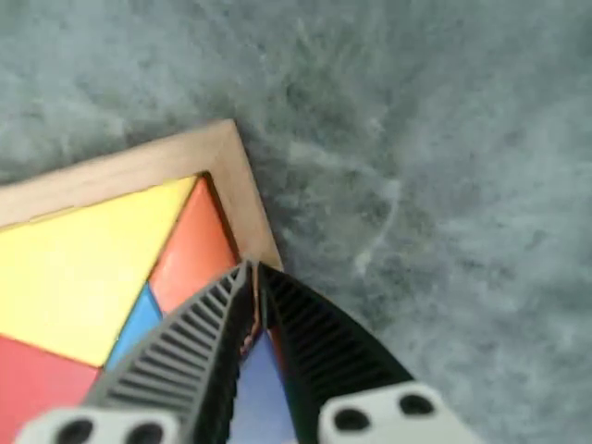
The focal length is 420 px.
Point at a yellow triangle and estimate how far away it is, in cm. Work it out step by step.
Position in the image: (75, 268)
Edge pixels: (31, 223), (145, 280)
Span in the image = √((145 − 31)² + (280 − 223)²) = 127 px
True span ≈ 3.3 cm
Depth = focal length × true span ÷ span in the image = 420 × 3.3 ÷ 127 = 10.9 cm
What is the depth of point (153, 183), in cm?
10.9
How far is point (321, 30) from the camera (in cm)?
10.0
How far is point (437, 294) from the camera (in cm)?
12.7
